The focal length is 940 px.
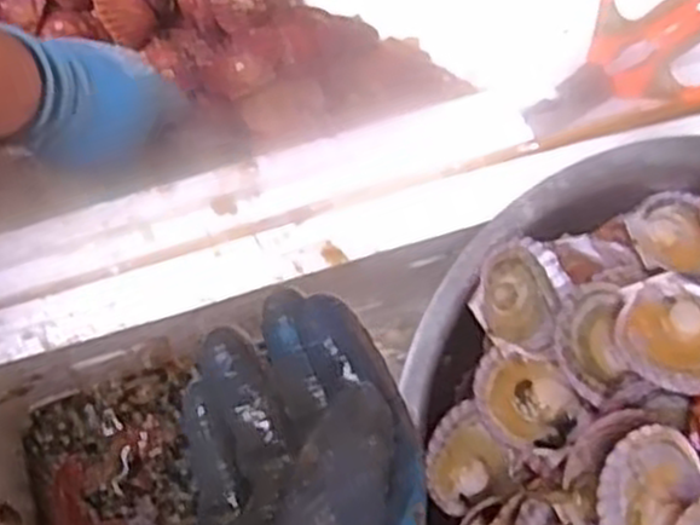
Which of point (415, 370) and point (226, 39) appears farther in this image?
point (226, 39)

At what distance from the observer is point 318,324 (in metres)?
0.321

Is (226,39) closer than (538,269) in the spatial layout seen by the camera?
No

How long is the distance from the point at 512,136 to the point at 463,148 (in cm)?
3.1

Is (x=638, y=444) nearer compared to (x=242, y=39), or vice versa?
(x=638, y=444)

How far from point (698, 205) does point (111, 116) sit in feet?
1.179

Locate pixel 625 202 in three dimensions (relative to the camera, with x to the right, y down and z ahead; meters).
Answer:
(0.169, -0.038, 0.584)

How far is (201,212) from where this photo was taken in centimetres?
53.5

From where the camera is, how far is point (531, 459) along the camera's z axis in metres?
0.526

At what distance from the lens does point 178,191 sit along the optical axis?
0.528m

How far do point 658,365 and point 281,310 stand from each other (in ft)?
0.865

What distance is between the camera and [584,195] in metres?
0.561

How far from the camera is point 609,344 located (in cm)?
53.6

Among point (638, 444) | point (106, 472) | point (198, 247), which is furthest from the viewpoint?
point (106, 472)

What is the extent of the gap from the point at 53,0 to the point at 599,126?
15.81 inches

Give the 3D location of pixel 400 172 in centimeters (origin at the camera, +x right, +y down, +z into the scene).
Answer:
(2.9, -5.3, 55.1)

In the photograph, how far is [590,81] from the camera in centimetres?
53.0

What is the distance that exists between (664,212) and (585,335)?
11.0cm

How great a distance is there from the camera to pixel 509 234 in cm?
54.4

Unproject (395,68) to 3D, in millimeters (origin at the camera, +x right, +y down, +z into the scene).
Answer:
(40, -169, 809)

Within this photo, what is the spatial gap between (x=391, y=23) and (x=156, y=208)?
1.343ft

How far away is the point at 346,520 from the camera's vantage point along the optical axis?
0.254 metres

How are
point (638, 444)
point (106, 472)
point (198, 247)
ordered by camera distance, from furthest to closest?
1. point (106, 472)
2. point (198, 247)
3. point (638, 444)
